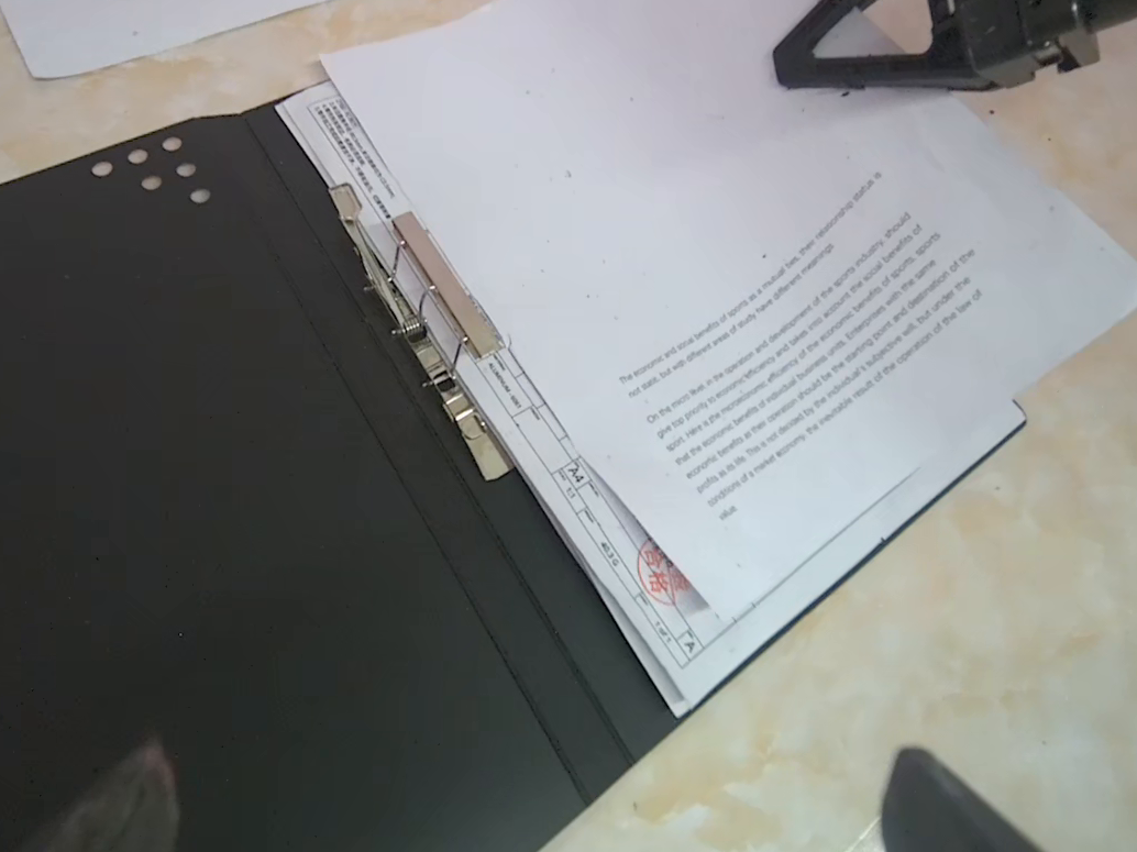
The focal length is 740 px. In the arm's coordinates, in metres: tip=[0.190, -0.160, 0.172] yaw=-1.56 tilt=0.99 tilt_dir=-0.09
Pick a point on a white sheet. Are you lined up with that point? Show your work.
White sheet: pixel (633, 169)
Going straight down, the gripper lands at: (438, 809)
Error right in the image ~ 0.082 m
Error up in the image ~ 0.251 m
Image right, in the arm's axes = (cos(yaw), sin(yaw)) = (cos(-1.56), sin(-1.56)) = (0.011, -1.000)
Image up, in the arm's axes = (-sin(yaw), cos(yaw)) = (1.000, 0.011)
Move = error right * image right + error up * image up = 0.082 * (0.011, -1.000) + 0.251 * (1.000, 0.011) = (0.252, -0.079) m
New position = tip + move = (0.190, -0.160) + (0.252, -0.079) = (0.442, -0.239) m
Length of the move = sqrt(0.252**2 + (-0.079)**2) = 0.264 m
Lined up (within 0.02 m)? 0.264 >= 0.02, so no
